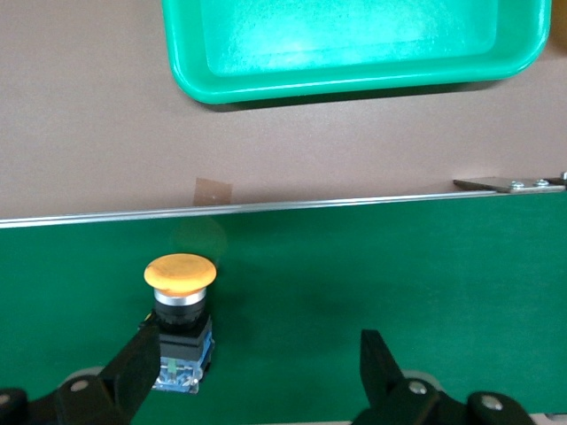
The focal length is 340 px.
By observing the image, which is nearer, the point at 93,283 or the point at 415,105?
the point at 93,283

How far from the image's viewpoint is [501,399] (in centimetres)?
9.6

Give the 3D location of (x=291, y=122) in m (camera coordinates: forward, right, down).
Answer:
(0.262, 0.004, -0.070)

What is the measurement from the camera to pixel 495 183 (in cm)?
22.6

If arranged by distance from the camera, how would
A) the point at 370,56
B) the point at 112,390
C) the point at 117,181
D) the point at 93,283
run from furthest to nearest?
the point at 117,181
the point at 370,56
the point at 93,283
the point at 112,390

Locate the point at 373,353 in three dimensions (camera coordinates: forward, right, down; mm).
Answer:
(127, 33, 52)

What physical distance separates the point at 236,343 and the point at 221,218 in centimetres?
8.3

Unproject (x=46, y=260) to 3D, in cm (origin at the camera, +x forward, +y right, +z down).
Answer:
(21.2, -14.9, 2.9)

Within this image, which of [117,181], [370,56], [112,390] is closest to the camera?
[112,390]

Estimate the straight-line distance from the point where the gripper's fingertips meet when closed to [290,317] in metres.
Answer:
0.053

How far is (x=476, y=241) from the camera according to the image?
0.204 metres

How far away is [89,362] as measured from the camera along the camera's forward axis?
0.225 m

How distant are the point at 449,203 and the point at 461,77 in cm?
9.5

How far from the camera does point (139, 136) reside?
0.267 m

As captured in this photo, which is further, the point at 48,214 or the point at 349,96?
the point at 48,214

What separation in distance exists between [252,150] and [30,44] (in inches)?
7.23

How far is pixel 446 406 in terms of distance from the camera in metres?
0.102

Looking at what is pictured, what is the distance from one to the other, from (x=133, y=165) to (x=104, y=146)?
2.7cm

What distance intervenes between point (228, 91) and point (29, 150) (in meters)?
0.172

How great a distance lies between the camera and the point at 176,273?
18.8 cm

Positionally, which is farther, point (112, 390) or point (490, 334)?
point (490, 334)

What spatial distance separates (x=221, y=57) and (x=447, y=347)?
0.254 m

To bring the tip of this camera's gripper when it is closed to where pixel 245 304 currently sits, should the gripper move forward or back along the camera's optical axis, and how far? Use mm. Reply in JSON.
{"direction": "forward", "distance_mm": 50}

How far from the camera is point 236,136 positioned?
26.5 cm

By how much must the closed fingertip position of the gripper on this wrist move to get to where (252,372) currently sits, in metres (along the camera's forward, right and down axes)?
(0.059, -0.011, 0.044)

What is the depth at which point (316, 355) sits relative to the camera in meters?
0.220

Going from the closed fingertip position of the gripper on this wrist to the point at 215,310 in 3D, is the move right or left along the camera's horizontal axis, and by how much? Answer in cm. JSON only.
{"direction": "left", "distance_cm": 3.3}
